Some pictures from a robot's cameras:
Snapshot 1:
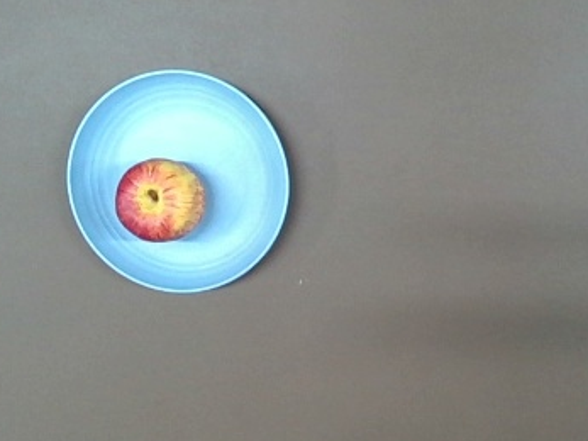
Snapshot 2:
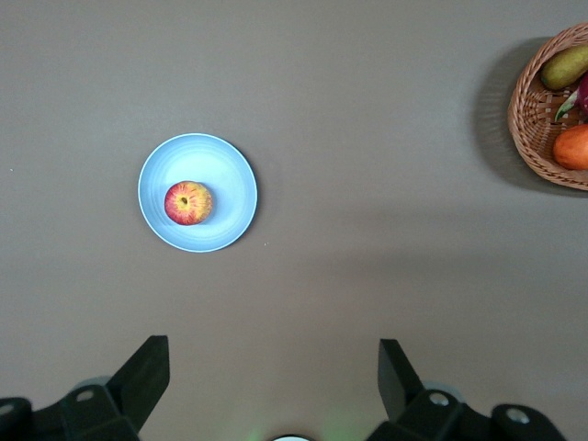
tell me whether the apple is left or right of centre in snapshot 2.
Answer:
left
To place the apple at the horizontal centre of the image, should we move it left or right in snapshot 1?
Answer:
right
